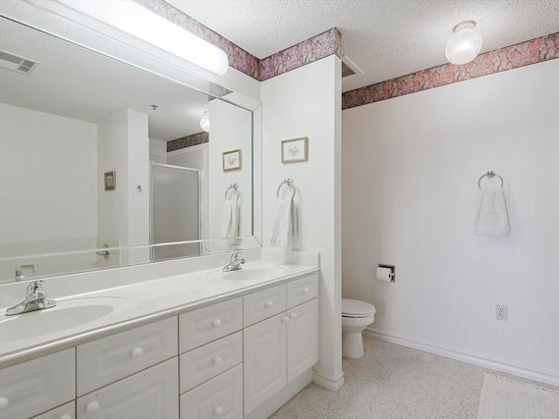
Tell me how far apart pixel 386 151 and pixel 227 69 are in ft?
5.21

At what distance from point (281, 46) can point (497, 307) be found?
8.29 ft

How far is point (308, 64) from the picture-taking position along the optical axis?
2057 millimetres

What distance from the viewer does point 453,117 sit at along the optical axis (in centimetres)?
238

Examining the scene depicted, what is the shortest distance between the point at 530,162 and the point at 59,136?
2.89 metres

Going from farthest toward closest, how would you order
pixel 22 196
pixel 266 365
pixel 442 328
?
pixel 442 328 > pixel 266 365 > pixel 22 196

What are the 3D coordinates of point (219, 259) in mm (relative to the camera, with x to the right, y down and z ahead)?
(-418, 350, 2062)

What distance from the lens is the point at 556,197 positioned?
1.97m

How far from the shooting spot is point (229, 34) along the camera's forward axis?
2.01 m

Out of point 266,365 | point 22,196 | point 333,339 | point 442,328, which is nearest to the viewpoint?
point 22,196

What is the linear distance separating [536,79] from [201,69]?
232 cm

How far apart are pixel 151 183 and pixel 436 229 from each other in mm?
2228

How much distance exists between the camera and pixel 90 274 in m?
1.42

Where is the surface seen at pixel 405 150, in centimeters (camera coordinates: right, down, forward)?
(113, -53, 262)

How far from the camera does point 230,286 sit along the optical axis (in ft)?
4.99

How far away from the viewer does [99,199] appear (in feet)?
4.85

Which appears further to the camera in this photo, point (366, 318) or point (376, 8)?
point (366, 318)

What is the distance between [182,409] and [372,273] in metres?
2.06

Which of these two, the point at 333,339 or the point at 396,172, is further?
the point at 396,172

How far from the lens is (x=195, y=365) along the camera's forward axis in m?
1.25

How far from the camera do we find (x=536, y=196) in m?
2.03

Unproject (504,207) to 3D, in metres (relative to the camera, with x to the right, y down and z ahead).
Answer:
(1.64, -0.01, 2.11)
